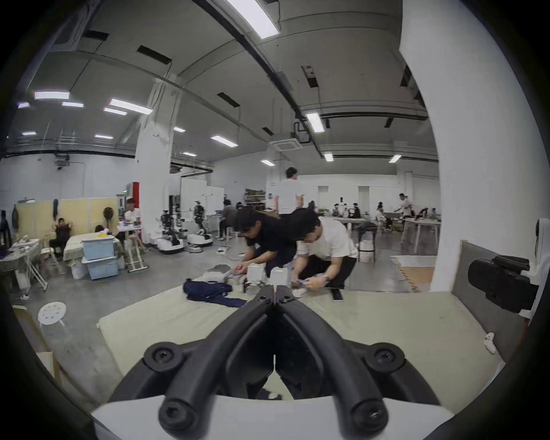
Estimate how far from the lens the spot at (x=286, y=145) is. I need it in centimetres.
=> 566.6 cm.
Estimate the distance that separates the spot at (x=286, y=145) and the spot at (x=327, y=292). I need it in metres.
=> 5.719 m.
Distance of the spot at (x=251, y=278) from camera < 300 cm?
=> Yes.
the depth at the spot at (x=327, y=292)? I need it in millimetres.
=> 991 mm.
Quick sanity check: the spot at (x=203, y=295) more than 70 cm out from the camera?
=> Yes.
